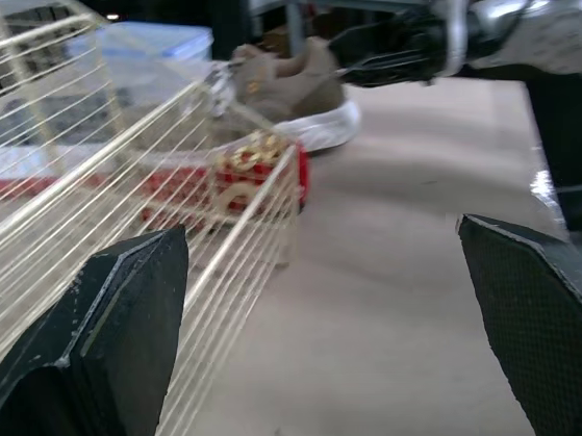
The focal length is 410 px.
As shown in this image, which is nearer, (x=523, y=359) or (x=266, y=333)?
(x=523, y=359)

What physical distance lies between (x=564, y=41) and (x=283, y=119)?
25.2cm

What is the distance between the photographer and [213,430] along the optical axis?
221 mm

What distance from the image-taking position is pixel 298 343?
0.263 meters

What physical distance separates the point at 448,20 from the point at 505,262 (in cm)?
32.6

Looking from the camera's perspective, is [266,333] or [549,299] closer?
[549,299]

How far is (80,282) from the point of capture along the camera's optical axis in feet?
0.215

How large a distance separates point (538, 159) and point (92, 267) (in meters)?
0.464

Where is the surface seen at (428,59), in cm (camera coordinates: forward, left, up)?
(35.2, -11.9, 13.7)

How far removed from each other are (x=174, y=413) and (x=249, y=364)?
0.166ft

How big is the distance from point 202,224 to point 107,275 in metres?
0.286

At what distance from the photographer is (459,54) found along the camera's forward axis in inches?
13.71

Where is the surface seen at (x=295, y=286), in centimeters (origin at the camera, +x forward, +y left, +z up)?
(30.1, -0.3, -5.0)

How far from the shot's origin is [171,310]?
0.280 feet

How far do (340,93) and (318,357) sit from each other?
272mm

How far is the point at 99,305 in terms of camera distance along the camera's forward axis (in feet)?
0.200

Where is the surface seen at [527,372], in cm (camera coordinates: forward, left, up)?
(7.5, -4.3, -2.8)

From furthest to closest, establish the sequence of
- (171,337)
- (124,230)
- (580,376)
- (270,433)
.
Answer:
(124,230), (270,433), (171,337), (580,376)

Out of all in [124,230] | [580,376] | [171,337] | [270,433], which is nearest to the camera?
[580,376]

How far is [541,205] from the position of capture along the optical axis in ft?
1.208

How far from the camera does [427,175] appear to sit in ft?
1.352

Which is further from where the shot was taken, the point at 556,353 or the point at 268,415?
the point at 268,415

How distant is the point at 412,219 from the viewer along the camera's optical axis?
1.175ft
